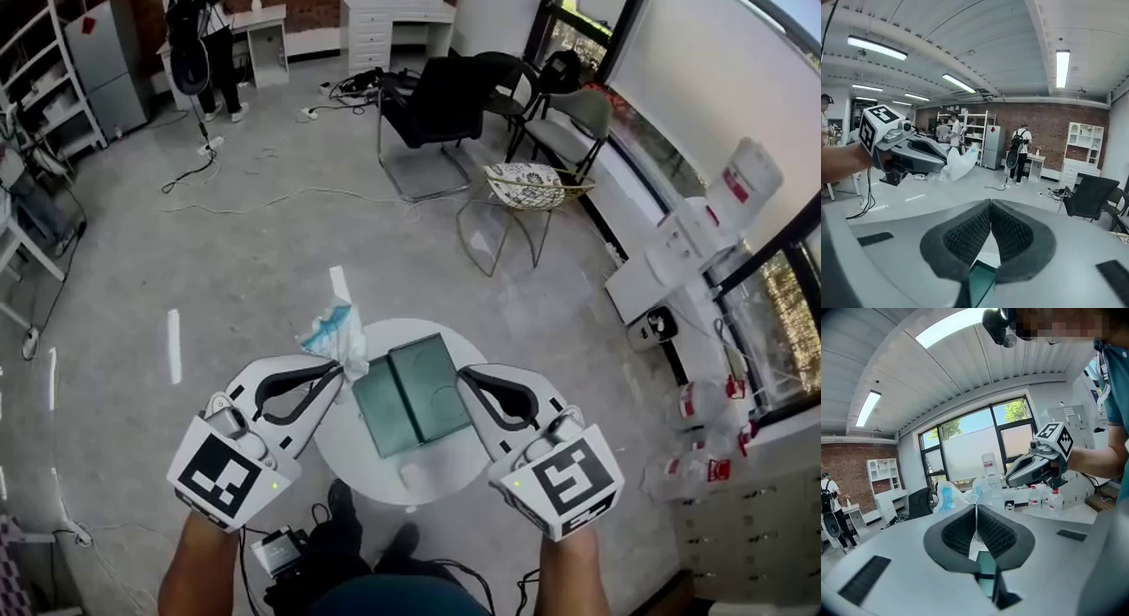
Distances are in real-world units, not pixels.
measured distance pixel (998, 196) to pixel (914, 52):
3.9 m
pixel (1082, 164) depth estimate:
2.4 m
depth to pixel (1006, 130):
4.0 m
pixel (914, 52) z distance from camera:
1.9 m
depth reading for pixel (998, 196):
2.3 m
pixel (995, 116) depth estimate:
4.2 m
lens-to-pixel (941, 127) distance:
3.9 m
